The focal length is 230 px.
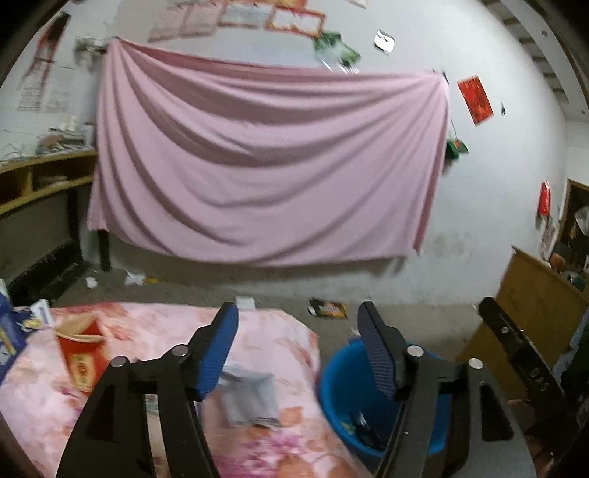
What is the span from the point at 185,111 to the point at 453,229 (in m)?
1.674

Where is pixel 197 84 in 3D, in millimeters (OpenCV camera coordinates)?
(-430, -716, 730)

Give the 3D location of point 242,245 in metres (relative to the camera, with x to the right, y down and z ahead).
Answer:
(-0.240, -0.008, 1.012)

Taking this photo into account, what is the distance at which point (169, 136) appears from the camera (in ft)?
2.655

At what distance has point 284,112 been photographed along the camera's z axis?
2.805 feet

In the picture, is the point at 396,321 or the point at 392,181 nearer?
the point at 392,181

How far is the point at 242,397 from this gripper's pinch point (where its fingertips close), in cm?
13.8

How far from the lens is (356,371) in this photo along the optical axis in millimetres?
389

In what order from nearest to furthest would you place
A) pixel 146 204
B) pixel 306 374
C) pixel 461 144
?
pixel 306 374 → pixel 146 204 → pixel 461 144

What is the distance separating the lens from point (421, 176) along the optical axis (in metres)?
1.001

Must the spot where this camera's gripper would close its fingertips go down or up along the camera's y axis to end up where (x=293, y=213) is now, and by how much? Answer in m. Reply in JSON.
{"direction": "up", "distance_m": 0.191}

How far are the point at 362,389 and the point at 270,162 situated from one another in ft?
2.963

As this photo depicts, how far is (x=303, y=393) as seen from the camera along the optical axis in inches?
8.86

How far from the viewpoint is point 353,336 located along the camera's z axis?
106.0 centimetres

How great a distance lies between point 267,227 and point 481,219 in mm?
1517

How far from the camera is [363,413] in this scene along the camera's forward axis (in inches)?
17.25

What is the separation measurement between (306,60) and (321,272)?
111.3 cm

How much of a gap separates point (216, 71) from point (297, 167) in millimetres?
601

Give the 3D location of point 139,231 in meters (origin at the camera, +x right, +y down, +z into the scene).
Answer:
(-0.736, -0.078, 0.882)

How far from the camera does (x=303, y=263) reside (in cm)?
110.3

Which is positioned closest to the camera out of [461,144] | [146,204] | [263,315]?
[263,315]

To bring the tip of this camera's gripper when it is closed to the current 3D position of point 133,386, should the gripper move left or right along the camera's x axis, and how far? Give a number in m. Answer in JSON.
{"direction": "left", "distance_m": 0.058}

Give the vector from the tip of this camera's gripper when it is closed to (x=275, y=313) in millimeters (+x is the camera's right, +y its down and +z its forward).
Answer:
(-33, 77, 243)

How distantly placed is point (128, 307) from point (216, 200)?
73.9 cm

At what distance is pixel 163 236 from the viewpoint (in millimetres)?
914

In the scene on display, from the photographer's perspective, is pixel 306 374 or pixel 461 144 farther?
pixel 461 144
